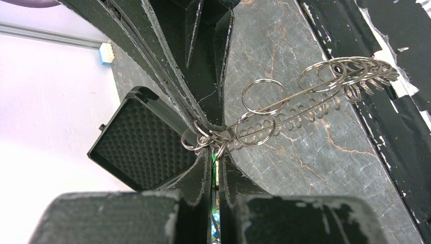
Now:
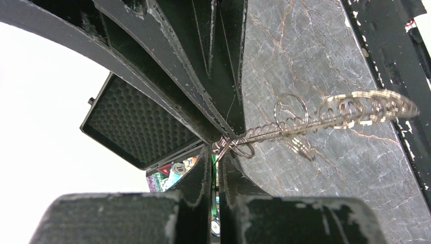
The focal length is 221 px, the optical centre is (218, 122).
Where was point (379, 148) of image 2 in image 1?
[361, 161]
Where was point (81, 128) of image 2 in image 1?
[88, 154]
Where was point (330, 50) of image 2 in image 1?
[312, 79]
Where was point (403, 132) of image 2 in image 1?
[379, 145]
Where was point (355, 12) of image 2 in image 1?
[329, 49]
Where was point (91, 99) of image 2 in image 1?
[102, 125]
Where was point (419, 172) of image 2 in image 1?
[396, 180]
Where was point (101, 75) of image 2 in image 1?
[108, 107]
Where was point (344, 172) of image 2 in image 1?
[333, 186]
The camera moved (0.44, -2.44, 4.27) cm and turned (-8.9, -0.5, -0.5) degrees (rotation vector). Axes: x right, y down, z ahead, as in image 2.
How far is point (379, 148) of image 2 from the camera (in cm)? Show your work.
Same point in image 1: (361, 161)
Lens distortion: small
Without the rotation = (361, 161) rotated by (8.9, 0.5, 0.5) degrees = (361, 128)
Disparity in y = 128 - 148 = -20 px
Pixels from centre = 128 - 122 = 6 px
Depth = (focal length * move down - pixels from centre * move ahead) / disparity = (221 * (-2.44) - 6 * 4.27) / (-20) = (-539.24 - 25.62) / (-20) = -564.86 / (-20) = 28.2 cm
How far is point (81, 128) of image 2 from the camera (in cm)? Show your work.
Same point in image 1: (88, 154)
Lens distortion: small
Without the rotation = (88, 154) rotated by (8.9, 0.5, 0.5) degrees = (92, 118)
Disparity in x = 92 - 81 = 11 px
Pixels from centre = 92 - 218 = -126 px
Depth = (focal length * move right - pixels from centre * move ahead) / disparity = (221 * 0.44 - (-126) * 4.27) / 11 = (97.24 - (-538.02)) / 11 = 635.26 / 11 = 57.8 cm
